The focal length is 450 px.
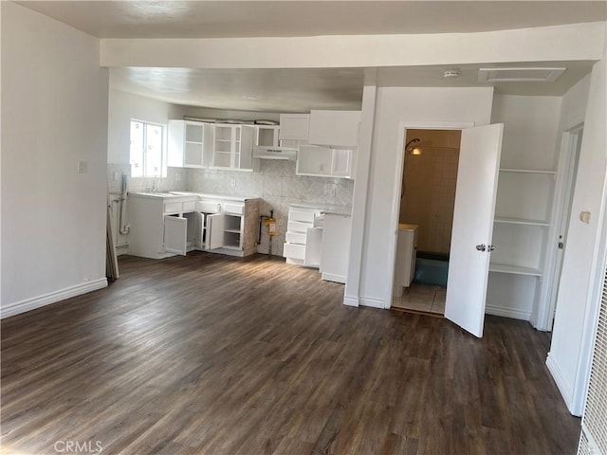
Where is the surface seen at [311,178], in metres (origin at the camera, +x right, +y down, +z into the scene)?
(0.13, -0.78, 7.25)

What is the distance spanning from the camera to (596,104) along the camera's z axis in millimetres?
3123

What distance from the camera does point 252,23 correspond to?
359 centimetres

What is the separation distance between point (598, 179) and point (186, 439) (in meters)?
2.88

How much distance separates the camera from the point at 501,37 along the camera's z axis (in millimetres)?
3361

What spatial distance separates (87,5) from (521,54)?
10.8ft

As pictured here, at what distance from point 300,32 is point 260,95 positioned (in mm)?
2058

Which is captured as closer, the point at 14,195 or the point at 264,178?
the point at 14,195

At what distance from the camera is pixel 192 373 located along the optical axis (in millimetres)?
3010

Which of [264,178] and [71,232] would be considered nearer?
[71,232]

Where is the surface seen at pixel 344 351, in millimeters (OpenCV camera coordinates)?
(328, 983, 3588)

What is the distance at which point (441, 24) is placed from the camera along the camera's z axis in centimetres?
329

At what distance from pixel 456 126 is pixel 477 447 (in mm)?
3023

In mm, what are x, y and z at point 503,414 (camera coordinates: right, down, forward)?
(1222, 1146, 2764)

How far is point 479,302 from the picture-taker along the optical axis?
406 centimetres

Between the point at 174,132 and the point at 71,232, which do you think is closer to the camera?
the point at 71,232

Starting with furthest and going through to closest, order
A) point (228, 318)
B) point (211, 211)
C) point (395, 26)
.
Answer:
point (211, 211), point (228, 318), point (395, 26)

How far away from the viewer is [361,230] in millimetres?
4758

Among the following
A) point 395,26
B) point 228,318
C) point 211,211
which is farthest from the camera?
point 211,211

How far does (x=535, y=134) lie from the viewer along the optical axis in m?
4.61

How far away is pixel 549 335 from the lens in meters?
4.32

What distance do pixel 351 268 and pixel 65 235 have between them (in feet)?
9.35

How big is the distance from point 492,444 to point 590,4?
2.67 metres
